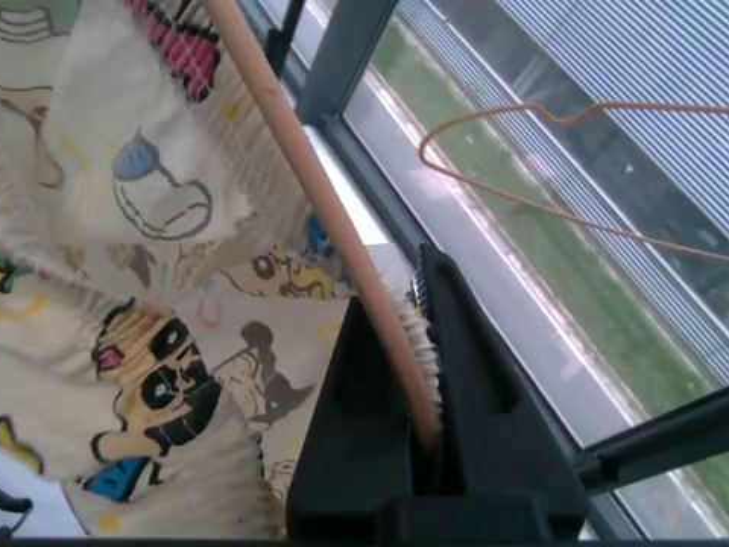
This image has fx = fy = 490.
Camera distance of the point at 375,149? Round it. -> Approx. 155 cm
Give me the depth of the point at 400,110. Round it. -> Approx. 146 cm
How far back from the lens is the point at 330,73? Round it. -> Approx. 147 cm
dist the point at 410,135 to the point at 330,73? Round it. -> Approx. 31 cm
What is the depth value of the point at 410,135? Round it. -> Approx. 145 cm
